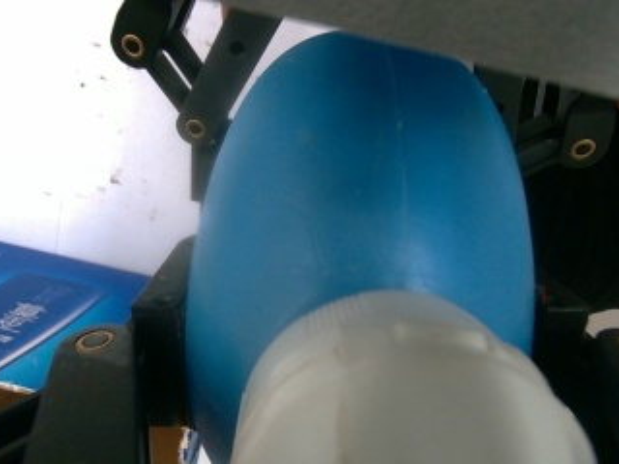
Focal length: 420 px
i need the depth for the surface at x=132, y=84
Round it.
It's roughly 32 cm from the lens.
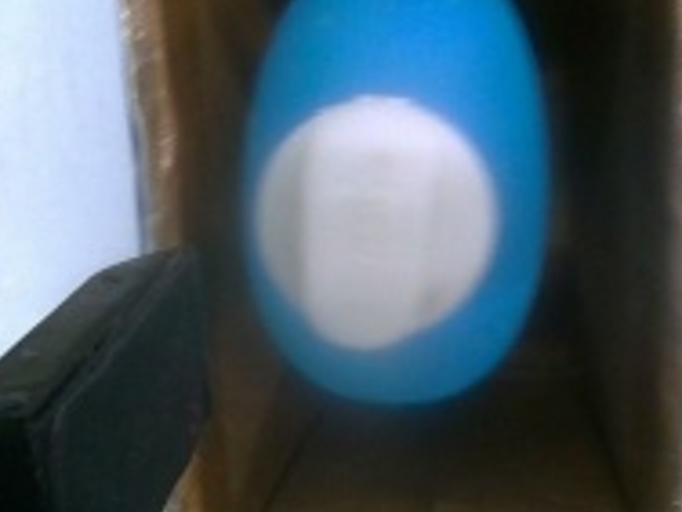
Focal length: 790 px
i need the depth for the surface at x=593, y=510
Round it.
It's roughly 17 cm from the lens.
